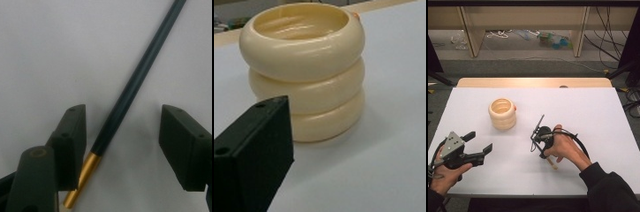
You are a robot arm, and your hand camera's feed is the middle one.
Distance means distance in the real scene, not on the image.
**Tell me how far it is between the point at (261,24) and the point at (321,205). No need to be exact.**
162 millimeters

**Which sits closer to the camera, the point at (410,50) or the point at (261,24), in this frame?**
The point at (261,24)

**Looking at this photo, what's the depth of the point at (218,208)? No need to be exact.**
77 millimeters

**how far away is the cream ringed holder @ (304,65) from the camera in this shot
No need to be exact.**
214 millimeters

**For this image, determine the depth of the point at (339,141). No need to be exact.**
267 millimeters

**Give me the depth of the point at (245,197). No need to be exact.**
76 millimeters

**Estimate how far from the lens the point at (321,205) is. No need to be exact.**
217 millimeters

